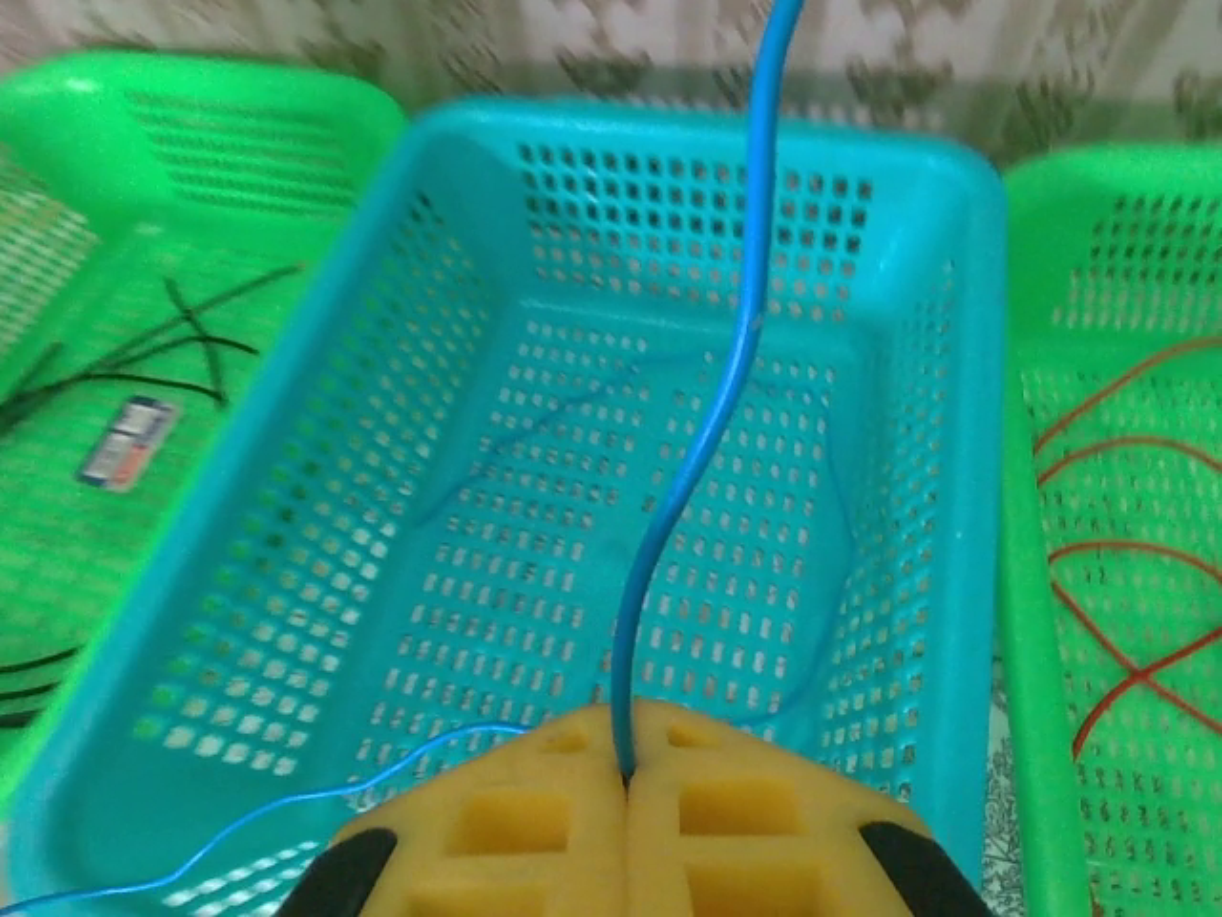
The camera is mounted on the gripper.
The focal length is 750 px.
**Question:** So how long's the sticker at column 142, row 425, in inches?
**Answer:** About 2.1 inches.

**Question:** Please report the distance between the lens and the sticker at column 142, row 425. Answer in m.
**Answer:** About 0.398 meters.

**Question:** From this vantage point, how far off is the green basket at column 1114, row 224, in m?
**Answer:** About 0.327 meters.

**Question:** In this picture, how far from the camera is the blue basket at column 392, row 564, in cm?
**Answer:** About 34.3 centimeters.

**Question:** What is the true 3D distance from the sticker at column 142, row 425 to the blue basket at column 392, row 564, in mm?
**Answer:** About 176 millimeters.

